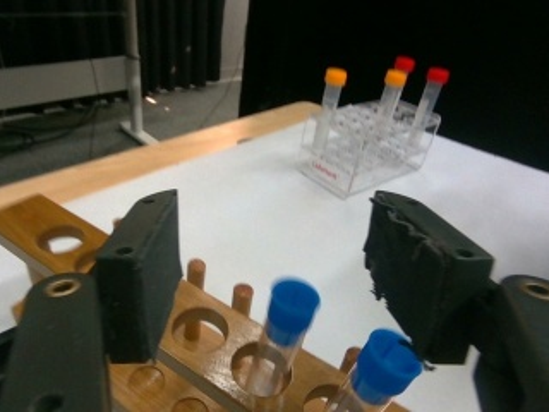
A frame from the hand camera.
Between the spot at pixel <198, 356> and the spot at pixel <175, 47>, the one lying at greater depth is the spot at pixel <175, 47>.
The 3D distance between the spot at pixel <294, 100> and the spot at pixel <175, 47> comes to 115.4 cm.
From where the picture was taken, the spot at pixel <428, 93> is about 45.9 cm away.
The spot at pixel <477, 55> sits 99.9 cm from the camera.
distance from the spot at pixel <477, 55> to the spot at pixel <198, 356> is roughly 111.0 cm
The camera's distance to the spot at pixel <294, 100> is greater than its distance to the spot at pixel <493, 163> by 106.1 cm.
